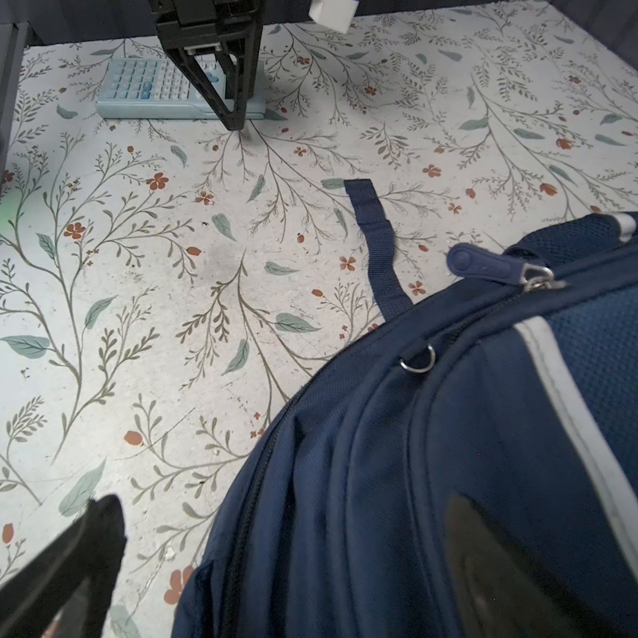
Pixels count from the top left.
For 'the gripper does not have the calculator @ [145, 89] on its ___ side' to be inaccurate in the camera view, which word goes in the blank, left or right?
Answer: Left
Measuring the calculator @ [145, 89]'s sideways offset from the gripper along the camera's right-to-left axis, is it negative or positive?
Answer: Positive
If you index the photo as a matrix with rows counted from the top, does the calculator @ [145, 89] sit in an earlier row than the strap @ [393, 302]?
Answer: Yes
